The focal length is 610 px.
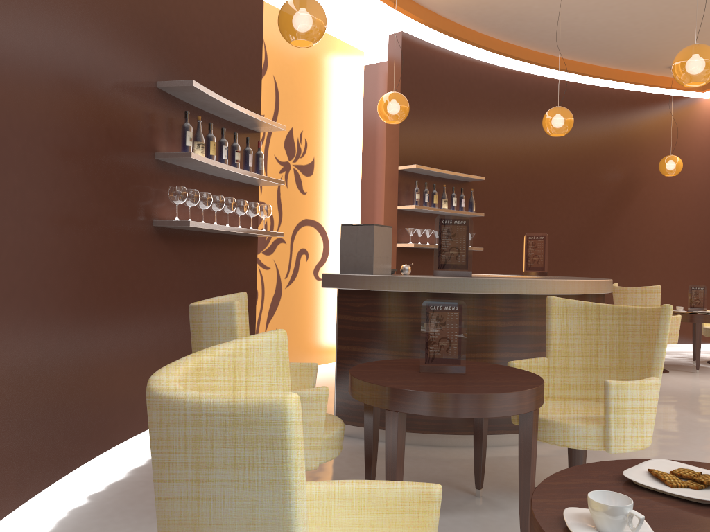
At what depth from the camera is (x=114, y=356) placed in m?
3.44

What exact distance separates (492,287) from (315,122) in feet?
12.2

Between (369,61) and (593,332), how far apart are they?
5.88 m

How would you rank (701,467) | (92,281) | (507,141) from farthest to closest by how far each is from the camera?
(507,141), (92,281), (701,467)

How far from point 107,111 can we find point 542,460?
322 centimetres

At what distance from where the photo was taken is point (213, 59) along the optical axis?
177 inches

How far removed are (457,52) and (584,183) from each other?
105 inches

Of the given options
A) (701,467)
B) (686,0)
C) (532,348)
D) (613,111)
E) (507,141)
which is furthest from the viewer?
(613,111)

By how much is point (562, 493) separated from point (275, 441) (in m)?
0.90

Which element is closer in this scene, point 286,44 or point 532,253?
point 532,253

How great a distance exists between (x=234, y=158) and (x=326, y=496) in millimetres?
3546

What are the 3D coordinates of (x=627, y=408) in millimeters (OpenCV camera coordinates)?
(1215, 634, 2737)

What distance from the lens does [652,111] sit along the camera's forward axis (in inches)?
356

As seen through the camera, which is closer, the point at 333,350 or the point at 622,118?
the point at 333,350

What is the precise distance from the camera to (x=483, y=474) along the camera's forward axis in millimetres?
3125

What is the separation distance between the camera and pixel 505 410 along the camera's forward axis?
2.41 metres

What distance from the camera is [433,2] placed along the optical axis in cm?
660

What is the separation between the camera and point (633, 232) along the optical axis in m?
8.98

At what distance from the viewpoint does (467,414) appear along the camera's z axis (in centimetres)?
237

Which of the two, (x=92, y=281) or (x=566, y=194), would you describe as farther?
(x=566, y=194)

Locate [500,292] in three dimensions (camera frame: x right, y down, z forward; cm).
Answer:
(93, 17, 391)

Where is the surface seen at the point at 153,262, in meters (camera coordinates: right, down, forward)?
(-1.26, -0.02, 3.85)

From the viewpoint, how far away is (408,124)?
700 centimetres
